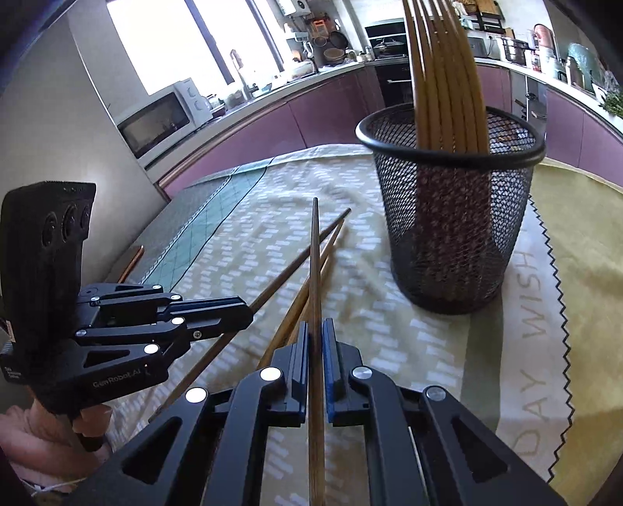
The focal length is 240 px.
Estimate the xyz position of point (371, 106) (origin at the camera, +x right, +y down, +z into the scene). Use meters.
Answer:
(0.559, -1.546, 1.847)

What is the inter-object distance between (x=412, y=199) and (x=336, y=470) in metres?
0.13

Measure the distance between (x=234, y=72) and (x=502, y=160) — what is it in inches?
78.73

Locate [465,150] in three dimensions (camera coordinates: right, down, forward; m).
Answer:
(0.078, -0.061, 0.092)

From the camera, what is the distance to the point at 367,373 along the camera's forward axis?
7.7cm

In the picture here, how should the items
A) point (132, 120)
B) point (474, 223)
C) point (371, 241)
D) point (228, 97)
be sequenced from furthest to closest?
point (228, 97) > point (132, 120) > point (371, 241) > point (474, 223)

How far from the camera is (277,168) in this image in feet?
1.08

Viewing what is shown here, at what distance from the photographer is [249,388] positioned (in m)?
0.07

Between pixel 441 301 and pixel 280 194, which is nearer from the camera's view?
pixel 441 301

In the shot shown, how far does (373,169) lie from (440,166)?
0.671 ft

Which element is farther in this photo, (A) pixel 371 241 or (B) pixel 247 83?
(B) pixel 247 83

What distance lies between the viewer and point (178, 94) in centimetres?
63.3

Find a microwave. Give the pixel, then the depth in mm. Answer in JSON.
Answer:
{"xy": [160, 117], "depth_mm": 623}

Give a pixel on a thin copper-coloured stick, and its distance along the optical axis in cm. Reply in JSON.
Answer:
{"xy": [131, 265], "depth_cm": 31.7}

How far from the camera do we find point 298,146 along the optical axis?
103.8 cm

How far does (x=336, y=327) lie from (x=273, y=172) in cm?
26.4

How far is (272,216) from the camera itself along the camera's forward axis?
0.822ft

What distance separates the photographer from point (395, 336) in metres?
0.12

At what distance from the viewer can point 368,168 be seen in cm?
25.1
